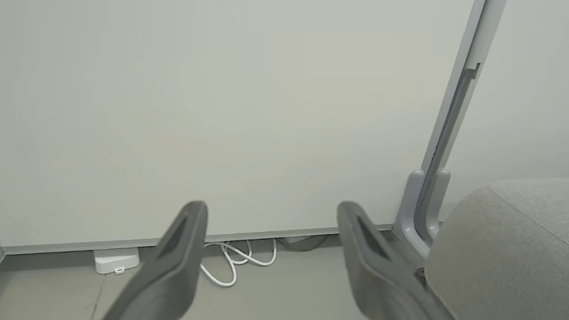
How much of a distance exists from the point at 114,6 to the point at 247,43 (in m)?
0.223

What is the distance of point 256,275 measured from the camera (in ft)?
2.613

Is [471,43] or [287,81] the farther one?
[471,43]

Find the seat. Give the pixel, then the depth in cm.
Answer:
(540, 284), 44.2 cm

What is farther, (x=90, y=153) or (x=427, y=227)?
(x=427, y=227)

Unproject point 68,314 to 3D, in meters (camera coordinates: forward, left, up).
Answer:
(0.638, 0.417, -0.299)

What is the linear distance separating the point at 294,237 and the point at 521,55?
2.253 ft

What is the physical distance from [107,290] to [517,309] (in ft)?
2.441

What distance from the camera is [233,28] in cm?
62.7

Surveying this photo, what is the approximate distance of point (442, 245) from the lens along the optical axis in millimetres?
640

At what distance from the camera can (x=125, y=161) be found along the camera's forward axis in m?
0.675

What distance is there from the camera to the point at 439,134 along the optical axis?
832 millimetres

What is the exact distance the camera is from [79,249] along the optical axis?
2.375 ft

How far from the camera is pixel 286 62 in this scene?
2.213 feet

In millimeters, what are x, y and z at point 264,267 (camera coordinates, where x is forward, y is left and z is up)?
(823, 48, -260)

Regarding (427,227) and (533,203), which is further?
(427,227)

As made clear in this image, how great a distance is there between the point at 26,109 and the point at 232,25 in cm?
38.5

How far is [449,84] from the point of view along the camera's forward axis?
0.783m
